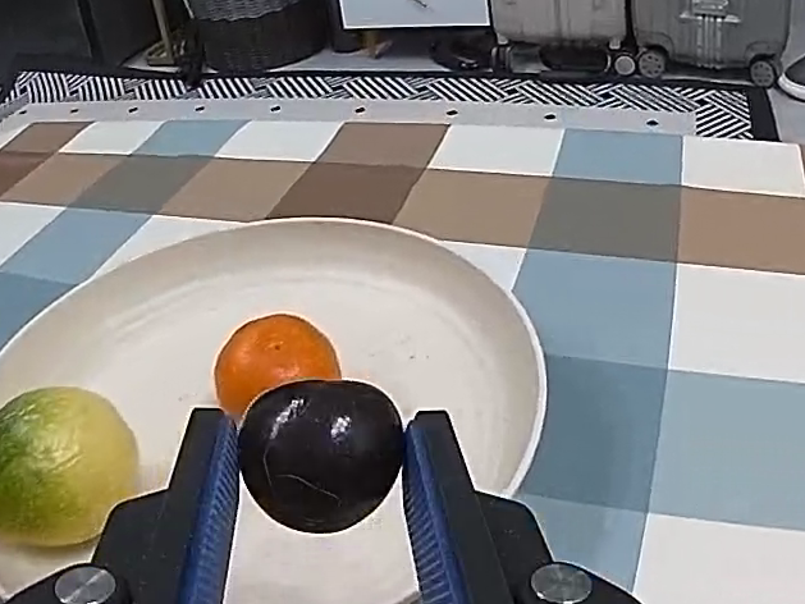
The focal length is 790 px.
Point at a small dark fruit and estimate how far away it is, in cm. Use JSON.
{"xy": [319, 445], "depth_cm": 11.7}
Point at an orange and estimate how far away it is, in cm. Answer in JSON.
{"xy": [269, 353], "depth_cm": 24.2}
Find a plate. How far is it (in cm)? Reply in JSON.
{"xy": [419, 324], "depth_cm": 29.0}
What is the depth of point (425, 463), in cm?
10.6
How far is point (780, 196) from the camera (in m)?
0.32
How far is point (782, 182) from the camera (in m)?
0.33
